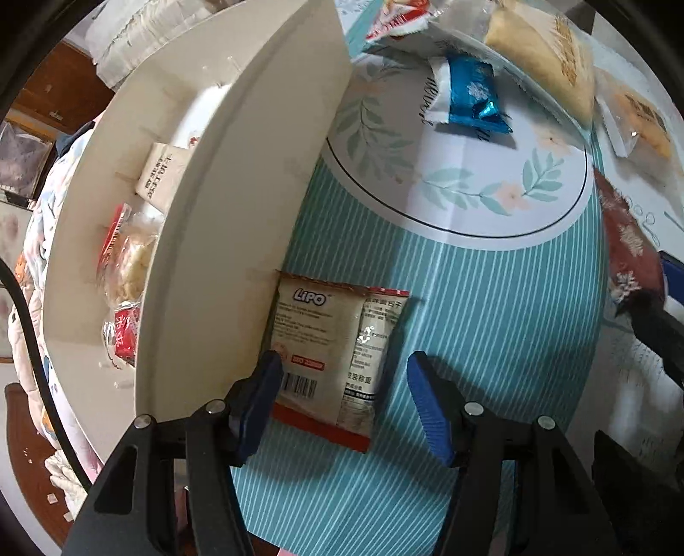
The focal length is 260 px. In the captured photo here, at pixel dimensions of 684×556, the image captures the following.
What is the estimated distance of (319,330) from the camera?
0.436 feet

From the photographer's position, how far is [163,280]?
68 mm

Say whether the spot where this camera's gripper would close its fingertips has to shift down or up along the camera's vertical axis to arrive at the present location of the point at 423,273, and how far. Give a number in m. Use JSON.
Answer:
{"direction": "up", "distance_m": 0.044}

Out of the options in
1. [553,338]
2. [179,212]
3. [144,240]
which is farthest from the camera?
[144,240]

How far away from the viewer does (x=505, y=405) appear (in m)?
0.108

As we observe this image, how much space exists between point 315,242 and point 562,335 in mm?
148

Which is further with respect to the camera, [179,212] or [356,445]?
[356,445]

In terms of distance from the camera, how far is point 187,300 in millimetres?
80

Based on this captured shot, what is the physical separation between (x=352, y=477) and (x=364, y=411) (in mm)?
47

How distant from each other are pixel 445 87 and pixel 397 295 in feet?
0.414

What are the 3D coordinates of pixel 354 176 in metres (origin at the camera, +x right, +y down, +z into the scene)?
(0.008, -0.066, 0.142)

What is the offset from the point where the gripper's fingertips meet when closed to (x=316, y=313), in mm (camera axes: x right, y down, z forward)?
(-12, -23, 4)

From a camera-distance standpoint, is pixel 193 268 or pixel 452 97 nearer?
pixel 193 268

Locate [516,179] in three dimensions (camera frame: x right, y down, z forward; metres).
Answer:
(0.101, -0.063, 0.117)

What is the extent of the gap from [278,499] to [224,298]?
5.65 inches

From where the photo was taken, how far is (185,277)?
77 millimetres

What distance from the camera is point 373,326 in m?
0.125

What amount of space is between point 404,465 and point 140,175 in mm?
352

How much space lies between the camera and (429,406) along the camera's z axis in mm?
87

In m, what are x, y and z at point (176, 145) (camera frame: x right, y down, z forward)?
(-0.165, -0.146, 0.198)

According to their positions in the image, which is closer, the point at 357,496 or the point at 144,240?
the point at 357,496

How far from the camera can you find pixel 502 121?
0.356 feet

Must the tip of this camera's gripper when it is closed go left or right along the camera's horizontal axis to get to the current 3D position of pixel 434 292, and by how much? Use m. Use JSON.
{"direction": "right", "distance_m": 0.046}

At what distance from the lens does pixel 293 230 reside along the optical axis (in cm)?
14.5

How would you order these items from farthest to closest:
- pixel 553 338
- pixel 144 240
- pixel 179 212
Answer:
1. pixel 144 240
2. pixel 553 338
3. pixel 179 212

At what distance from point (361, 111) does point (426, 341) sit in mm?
148

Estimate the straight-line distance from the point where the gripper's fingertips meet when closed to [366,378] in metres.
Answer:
0.016
